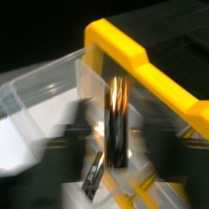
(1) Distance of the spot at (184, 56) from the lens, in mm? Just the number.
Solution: 171
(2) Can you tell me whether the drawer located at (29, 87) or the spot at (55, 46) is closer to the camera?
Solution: drawer located at (29, 87)
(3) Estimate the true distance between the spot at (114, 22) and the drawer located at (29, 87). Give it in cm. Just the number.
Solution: 10.2
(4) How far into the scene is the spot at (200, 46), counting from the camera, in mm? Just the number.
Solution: 174
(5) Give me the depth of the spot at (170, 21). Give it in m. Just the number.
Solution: 0.193
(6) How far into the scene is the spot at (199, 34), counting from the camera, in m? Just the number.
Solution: 0.182
